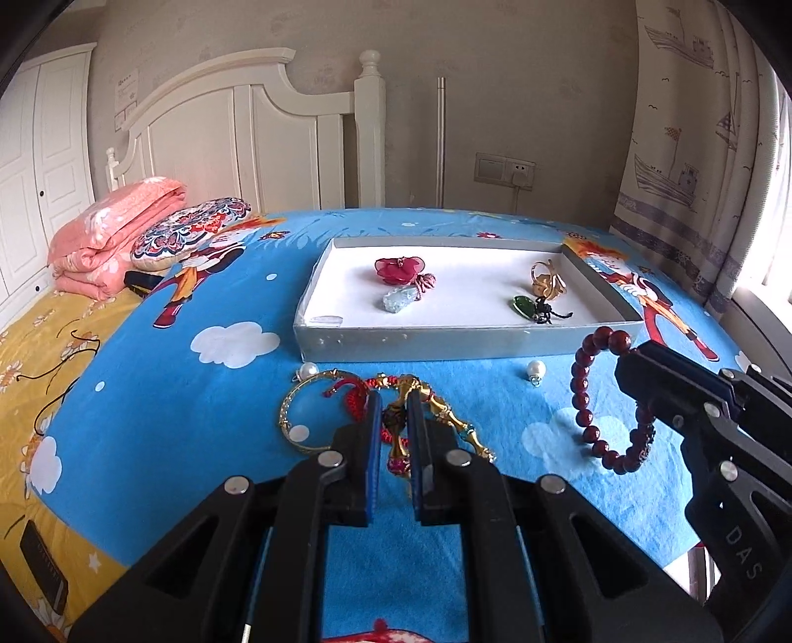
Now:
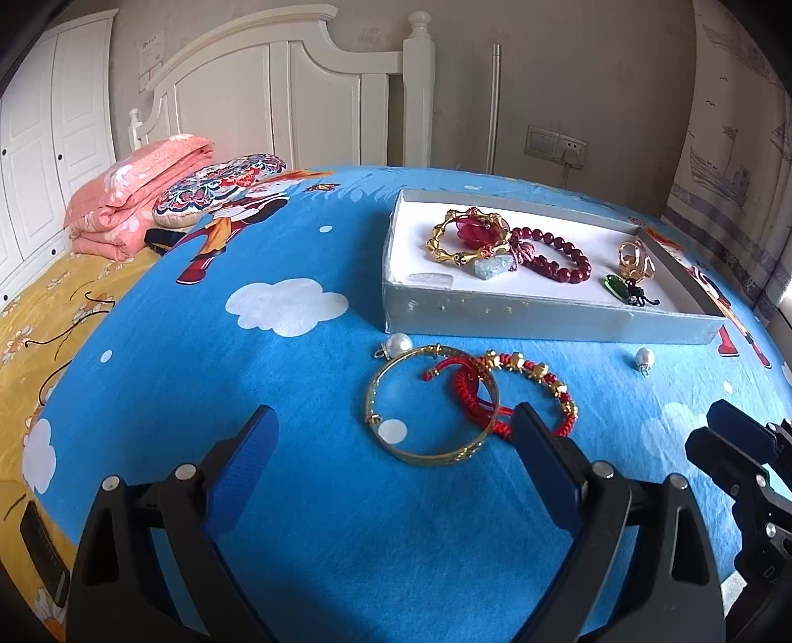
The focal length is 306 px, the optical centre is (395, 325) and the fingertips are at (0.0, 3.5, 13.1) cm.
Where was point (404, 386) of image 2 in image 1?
[310, 401]
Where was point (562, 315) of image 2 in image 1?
[449, 339]
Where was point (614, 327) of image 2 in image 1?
[507, 344]
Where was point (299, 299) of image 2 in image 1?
[244, 339]
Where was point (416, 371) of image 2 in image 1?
[320, 390]
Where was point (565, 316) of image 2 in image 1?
[452, 339]
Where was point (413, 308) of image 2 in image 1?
[323, 342]
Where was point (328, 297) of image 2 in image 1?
[265, 336]
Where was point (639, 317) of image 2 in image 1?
[535, 334]
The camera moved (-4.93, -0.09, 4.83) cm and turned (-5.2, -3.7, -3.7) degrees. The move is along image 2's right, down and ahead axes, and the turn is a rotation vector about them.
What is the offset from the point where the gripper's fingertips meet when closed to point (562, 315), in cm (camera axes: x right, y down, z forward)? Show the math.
In image 1: (449, 339)
Lens distortion: too large to triangulate
Estimated depth ≈ 15.5 cm
Right of the camera ≈ 9.5 cm
Down from the camera ≈ -0.6 cm
From the fingertips = (right, down, depth) - fingertips = (9.5, -0.6, 15.5) - (0.0, 3.5, 13.1) = (9.5, -4.1, 2.4) cm
Between the fingers? no
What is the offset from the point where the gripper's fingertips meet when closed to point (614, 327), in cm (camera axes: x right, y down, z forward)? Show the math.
In image 1: (507, 344)
Lens distortion: too large to triangulate
Estimated depth ≈ 15.7 cm
Right of the camera ≈ 13.9 cm
Down from the camera ≈ 0.1 cm
From the fingertips = (right, down, depth) - fingertips = (13.9, 0.1, 15.7) - (0.0, 3.5, 13.1) = (13.9, -3.4, 2.6) cm
Between the fingers? no
